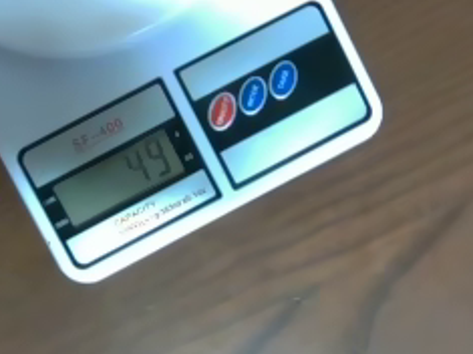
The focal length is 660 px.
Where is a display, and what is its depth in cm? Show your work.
Pixel: (143, 163)
Opposite edges: (63, 206), (173, 151)
Size in the image = sqrt((173 - 63)**2 + (206 - 151)**2) = 123 px
True size ~ 5.0 cm
Depth = focal length * true size / size in the image = 660 * 5.0 / 123 = 26.8 cm
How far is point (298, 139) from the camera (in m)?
0.27
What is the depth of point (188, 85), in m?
0.27
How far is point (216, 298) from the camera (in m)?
0.28
